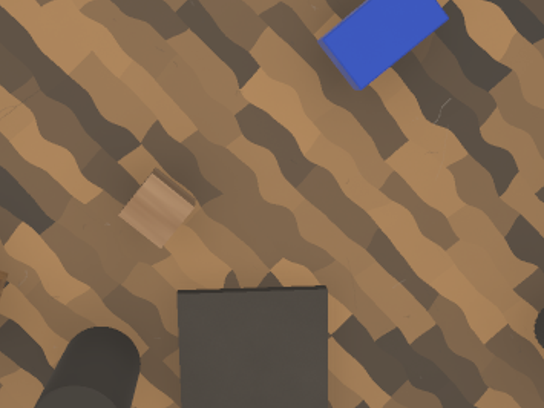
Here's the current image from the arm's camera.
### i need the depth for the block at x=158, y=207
roughly 12.9 inches

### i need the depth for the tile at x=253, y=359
roughly 14.1 inches

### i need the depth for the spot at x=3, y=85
roughly 13.3 inches

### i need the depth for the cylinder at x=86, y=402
roughly 11.3 inches

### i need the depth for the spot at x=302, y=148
roughly 13.9 inches

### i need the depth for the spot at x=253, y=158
roughly 13.8 inches

